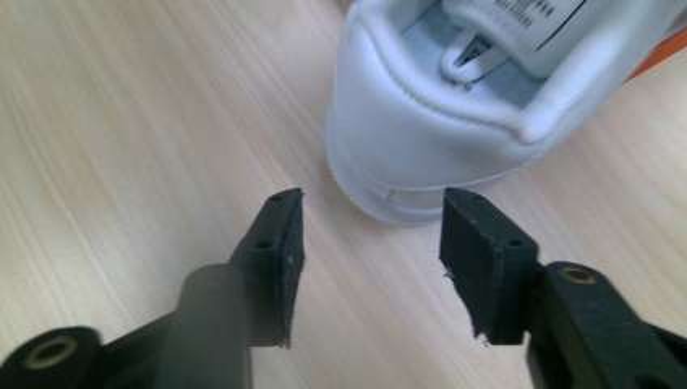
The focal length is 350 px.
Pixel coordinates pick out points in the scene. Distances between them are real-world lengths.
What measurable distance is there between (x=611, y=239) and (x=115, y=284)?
274mm

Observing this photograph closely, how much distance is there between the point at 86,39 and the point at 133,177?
0.095m

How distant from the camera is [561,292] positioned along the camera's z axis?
6.2 cm

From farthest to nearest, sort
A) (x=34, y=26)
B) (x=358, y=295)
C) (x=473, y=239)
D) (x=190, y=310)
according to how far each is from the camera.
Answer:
(x=34, y=26) → (x=358, y=295) → (x=473, y=239) → (x=190, y=310)

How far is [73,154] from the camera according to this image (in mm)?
204

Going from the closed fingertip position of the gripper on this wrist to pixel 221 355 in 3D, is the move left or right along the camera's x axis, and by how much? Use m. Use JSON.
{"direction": "left", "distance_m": 0.027}

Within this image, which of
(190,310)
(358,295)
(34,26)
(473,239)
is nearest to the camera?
(190,310)

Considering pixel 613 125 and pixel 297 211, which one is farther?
pixel 613 125

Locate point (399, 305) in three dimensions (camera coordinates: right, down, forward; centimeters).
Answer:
(3.0, 6.0, 18.8)

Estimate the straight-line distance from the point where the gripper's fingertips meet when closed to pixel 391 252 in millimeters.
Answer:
86

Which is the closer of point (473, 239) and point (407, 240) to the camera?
point (473, 239)

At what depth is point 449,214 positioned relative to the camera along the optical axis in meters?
0.094

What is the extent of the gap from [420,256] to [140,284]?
154 mm

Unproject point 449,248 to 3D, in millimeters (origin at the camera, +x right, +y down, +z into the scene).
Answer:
(29, 15, 95)

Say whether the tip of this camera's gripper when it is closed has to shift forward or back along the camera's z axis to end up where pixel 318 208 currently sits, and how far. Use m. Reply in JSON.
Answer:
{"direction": "forward", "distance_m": 0.085}

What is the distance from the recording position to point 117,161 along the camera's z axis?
20.3 cm

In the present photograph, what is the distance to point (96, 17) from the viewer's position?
218 mm

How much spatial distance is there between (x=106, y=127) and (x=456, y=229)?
21.1 centimetres

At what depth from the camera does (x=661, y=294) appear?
0.188 metres

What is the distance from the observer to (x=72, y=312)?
0.190 metres

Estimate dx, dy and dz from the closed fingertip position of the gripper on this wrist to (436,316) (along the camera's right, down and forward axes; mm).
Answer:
(41, 59, 75)

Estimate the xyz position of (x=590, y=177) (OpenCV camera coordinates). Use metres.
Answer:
(0.141, -0.009, 0.198)

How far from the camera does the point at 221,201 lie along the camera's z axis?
199mm

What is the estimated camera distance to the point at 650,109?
0.204m

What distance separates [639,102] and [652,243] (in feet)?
0.269

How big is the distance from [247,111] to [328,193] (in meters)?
0.069
